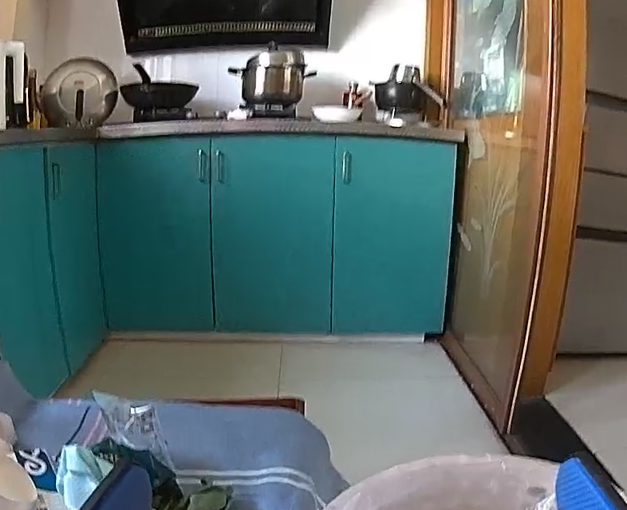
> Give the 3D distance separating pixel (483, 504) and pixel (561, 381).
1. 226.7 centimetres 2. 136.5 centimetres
2. 136.5 centimetres
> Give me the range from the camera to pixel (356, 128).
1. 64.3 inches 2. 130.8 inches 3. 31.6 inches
1. 64.3 inches
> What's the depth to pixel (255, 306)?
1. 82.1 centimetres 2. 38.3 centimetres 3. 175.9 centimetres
3. 175.9 centimetres
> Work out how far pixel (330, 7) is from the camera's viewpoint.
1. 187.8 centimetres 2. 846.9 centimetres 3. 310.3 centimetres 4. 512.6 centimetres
1. 187.8 centimetres
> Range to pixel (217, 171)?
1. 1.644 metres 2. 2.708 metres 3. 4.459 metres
1. 1.644 metres
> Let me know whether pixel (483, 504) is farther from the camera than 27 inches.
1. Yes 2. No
2. No
